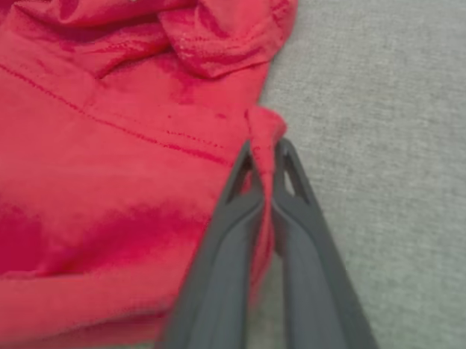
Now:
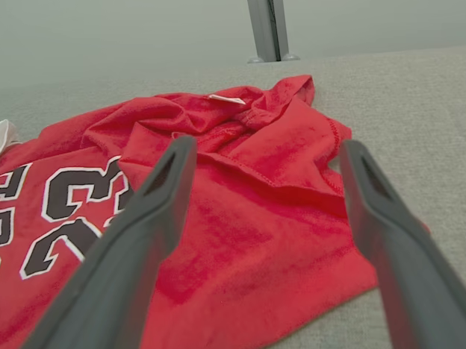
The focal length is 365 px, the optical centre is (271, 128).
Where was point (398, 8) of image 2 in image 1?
out of view
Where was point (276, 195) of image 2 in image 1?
moved
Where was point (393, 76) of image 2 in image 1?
out of view
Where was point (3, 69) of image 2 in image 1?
out of view
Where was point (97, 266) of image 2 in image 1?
on the gripper
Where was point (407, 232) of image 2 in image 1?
on the gripper
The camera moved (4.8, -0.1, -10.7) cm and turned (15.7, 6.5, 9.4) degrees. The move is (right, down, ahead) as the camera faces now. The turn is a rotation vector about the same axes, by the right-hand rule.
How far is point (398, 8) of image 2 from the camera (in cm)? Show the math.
Same point in image 1: out of view, so can't triangulate
Estimated depth: about 63.2 cm
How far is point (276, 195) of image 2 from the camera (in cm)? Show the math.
Same point in image 1: it moved, so can't triangulate
Estimated depth: about 20.5 cm
